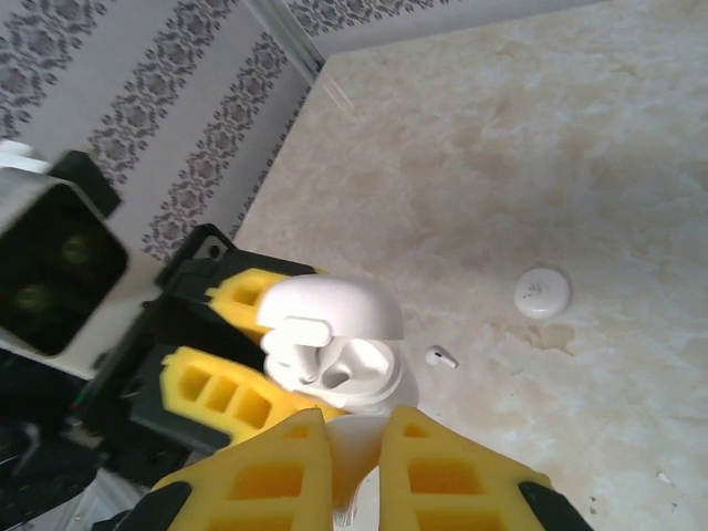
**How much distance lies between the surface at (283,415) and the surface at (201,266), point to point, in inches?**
2.8 inches

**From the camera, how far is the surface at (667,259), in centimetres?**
37.0 centimetres

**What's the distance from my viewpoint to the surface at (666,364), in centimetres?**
33.8 centimetres

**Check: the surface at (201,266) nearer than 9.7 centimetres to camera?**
no

